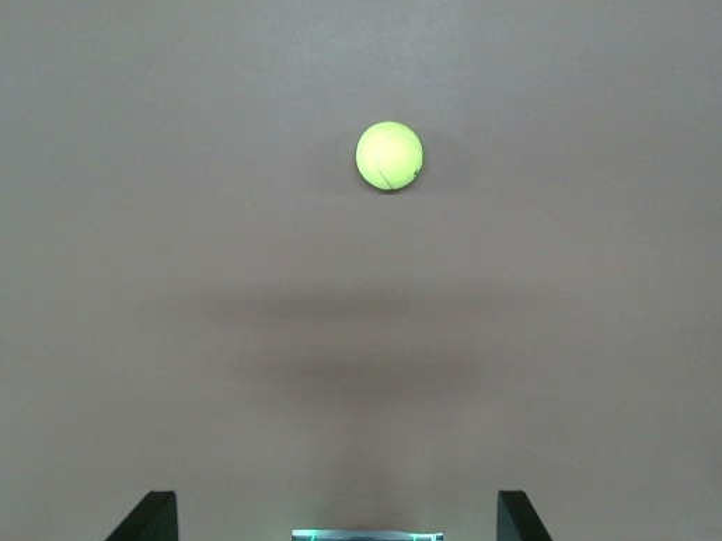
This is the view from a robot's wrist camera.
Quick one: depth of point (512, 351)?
61.6 centimetres.
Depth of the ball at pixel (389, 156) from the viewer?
52.2 centimetres.
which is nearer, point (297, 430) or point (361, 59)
Point (361, 59).
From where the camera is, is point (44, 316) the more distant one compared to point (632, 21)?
Yep.
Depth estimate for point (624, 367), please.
61.6 centimetres.
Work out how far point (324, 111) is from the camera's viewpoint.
56.6 centimetres.
